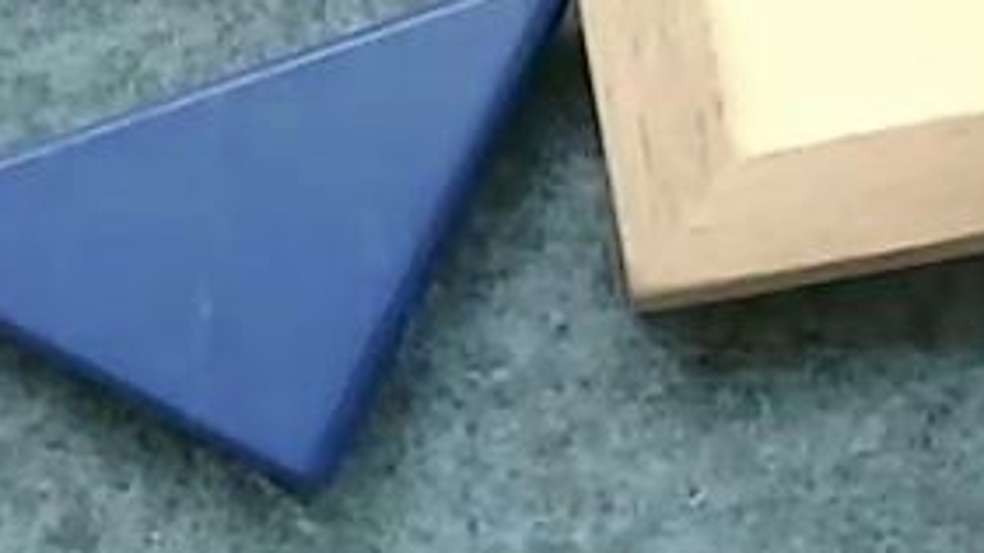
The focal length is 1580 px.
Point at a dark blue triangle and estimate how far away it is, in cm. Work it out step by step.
Location: (222, 250)
Edges: (193, 93), (328, 480)
Size in the image = sqrt((328 - 193)^2 + (480 - 93)^2) = 410 px
Actual size: about 3.3 cm
Distance = focal length * actual size / size in the image = 1580 * 3.3 / 410 = 12.7 cm
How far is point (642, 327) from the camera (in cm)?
13.5
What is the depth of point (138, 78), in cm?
14.0
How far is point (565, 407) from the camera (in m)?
0.135
